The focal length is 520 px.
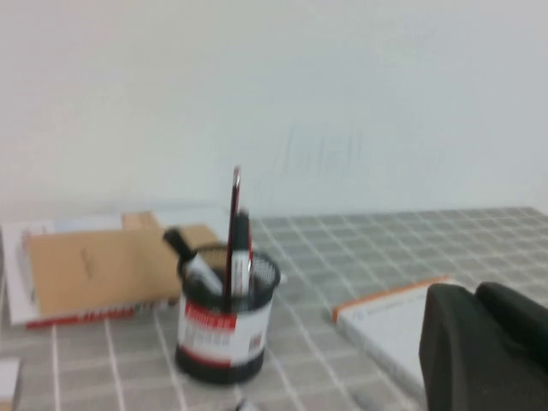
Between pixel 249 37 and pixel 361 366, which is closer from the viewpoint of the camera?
pixel 361 366

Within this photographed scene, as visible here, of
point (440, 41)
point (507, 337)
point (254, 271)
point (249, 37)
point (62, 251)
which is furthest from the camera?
point (440, 41)

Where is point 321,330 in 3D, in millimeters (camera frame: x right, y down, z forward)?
(55, 123, 544)

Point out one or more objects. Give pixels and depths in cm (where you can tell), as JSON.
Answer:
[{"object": "holder", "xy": [224, 329], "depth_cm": 43.0}, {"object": "pen", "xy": [233, 215]}]

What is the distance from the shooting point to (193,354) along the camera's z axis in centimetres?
44.8

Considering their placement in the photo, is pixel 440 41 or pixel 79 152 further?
pixel 440 41

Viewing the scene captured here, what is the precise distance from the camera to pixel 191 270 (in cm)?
43.3

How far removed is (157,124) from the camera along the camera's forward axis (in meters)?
0.67

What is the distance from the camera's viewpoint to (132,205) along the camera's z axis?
707 mm

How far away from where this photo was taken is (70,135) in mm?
637

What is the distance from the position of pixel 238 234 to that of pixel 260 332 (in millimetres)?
93

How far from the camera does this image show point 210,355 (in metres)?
0.44

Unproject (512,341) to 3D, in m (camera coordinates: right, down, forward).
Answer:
(0.041, 0.021, 0.087)

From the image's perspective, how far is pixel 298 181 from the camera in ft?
2.56

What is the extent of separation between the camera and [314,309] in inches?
22.71

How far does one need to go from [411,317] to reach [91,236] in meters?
0.38

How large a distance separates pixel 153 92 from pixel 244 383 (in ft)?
1.22

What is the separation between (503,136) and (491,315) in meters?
0.86
